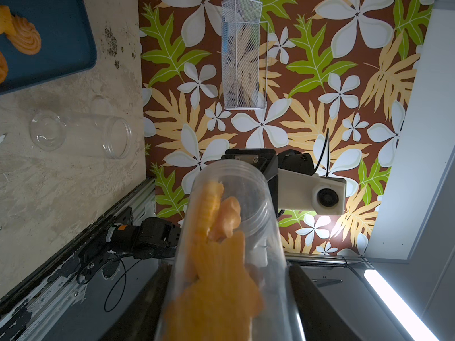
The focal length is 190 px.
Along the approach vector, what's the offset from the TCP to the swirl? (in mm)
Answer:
Approximately 231 millimetres.
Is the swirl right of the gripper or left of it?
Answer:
Left.
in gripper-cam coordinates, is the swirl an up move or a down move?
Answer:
Up.
